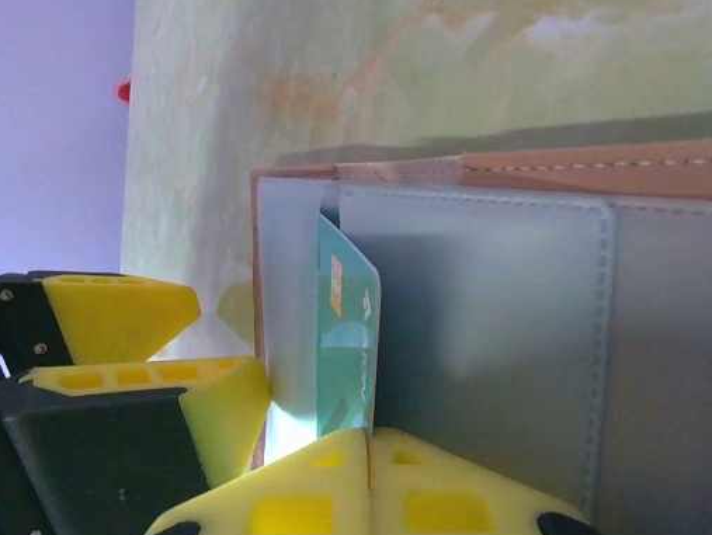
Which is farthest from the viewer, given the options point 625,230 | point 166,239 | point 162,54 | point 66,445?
point 162,54

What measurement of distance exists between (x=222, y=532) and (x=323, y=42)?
0.428 feet

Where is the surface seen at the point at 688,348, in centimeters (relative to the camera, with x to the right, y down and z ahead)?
(3.9, 0.9, 6.3)

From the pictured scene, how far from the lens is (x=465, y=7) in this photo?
0.100m

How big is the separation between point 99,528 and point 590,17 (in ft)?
0.465

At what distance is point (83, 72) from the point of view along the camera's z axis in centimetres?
57.2

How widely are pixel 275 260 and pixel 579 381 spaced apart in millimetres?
101

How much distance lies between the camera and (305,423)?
0.151 m

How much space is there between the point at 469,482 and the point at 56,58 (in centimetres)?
63.5

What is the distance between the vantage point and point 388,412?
4.57 inches

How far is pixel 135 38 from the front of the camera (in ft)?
1.650

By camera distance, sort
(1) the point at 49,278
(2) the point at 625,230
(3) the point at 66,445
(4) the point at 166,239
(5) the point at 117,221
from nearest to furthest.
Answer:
(2) the point at 625,230 → (3) the point at 66,445 → (1) the point at 49,278 → (4) the point at 166,239 → (5) the point at 117,221

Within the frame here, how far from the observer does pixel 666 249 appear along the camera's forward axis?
0.214ft

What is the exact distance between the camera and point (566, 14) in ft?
0.264

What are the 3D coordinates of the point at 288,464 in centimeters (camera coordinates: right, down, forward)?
(-1.0, 2.8, 8.0)

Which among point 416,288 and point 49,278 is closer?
point 416,288

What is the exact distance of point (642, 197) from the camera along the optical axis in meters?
0.068

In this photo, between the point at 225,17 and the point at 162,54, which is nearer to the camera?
the point at 225,17

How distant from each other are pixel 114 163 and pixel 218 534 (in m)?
0.614

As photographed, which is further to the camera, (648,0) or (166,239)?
(166,239)

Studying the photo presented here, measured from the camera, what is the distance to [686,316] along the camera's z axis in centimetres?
6.3

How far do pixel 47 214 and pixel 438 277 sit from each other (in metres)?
0.595

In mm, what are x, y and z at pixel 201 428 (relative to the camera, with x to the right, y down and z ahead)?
(-38, 39, 135)
